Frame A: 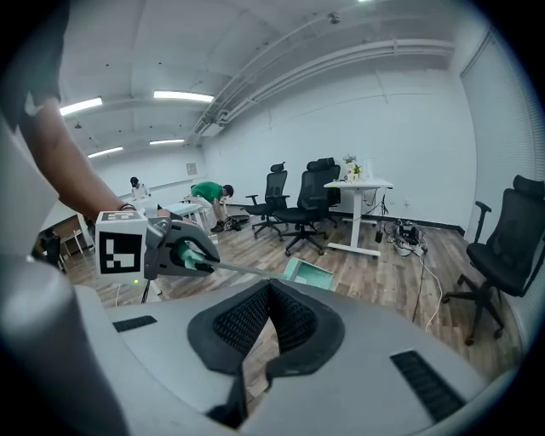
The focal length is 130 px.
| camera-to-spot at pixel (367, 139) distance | 1.64 meters |
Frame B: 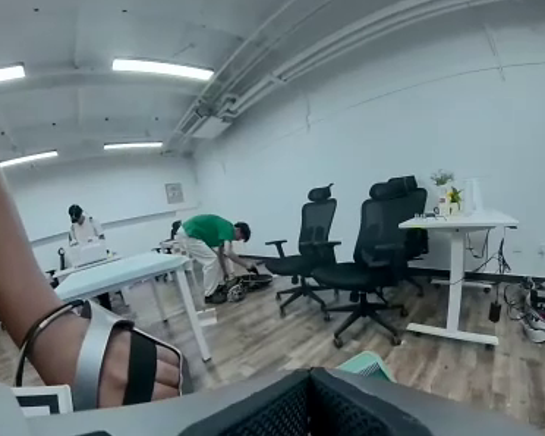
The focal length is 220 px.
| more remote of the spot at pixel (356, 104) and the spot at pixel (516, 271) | the spot at pixel (356, 104) |
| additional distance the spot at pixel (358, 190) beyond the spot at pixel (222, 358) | 1.35 meters |
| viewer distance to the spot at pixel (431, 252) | 2.01 meters |
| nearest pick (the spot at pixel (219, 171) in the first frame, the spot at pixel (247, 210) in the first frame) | the spot at pixel (247, 210) in the first frame |
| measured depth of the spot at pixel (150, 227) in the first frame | 0.13 meters |
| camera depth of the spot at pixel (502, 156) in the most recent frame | 1.39 meters |
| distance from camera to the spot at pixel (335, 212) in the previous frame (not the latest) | 2.42 meters |
